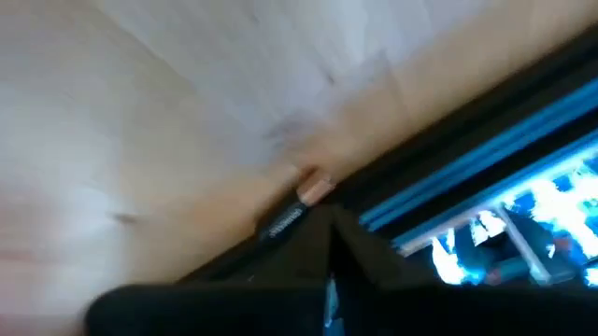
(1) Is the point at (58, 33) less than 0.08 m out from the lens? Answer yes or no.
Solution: yes
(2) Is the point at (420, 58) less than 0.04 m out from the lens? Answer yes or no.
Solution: no
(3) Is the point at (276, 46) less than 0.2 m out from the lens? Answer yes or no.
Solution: yes
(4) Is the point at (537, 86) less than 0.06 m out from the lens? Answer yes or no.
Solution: no
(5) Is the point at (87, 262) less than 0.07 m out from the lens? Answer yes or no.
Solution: no
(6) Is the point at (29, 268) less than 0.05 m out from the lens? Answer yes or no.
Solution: no
